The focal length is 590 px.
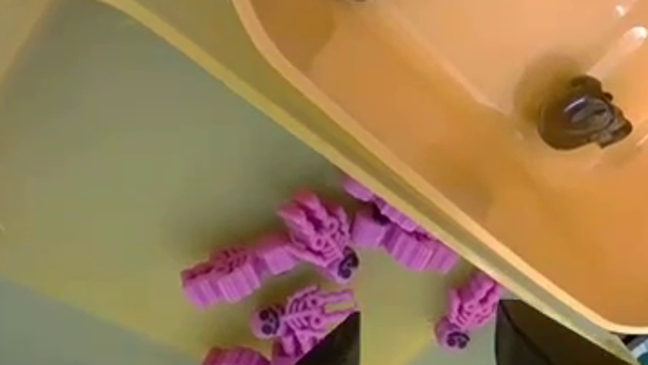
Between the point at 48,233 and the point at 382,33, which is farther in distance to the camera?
the point at 48,233

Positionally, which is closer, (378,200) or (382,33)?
(382,33)

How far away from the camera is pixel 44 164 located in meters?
0.161

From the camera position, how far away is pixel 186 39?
0.265ft

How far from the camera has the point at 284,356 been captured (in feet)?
0.651

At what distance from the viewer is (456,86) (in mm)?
160

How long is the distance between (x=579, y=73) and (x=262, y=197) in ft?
0.320

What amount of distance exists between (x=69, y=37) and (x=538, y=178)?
133 millimetres

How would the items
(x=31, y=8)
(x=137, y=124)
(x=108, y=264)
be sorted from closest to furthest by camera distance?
(x=31, y=8) → (x=137, y=124) → (x=108, y=264)

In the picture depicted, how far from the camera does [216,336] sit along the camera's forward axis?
20.4cm

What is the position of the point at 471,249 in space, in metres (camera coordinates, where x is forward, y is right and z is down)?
(0.112, 0.029, 0.013)

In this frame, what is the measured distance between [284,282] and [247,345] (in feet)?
0.104

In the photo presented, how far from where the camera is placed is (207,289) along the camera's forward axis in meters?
0.174

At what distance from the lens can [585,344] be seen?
3.24 inches

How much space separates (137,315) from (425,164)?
0.401 ft

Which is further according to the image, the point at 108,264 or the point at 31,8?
the point at 108,264

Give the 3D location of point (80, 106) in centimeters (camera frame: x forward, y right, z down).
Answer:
(15.4, -6.1, -1.9)

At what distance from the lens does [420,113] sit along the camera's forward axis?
142mm

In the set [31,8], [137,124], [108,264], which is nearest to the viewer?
[31,8]

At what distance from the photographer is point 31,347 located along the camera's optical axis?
0.174 meters

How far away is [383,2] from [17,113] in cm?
9.5

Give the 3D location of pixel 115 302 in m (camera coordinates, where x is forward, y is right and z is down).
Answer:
(0.190, -0.067, 0.039)

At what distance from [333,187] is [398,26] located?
0.052m
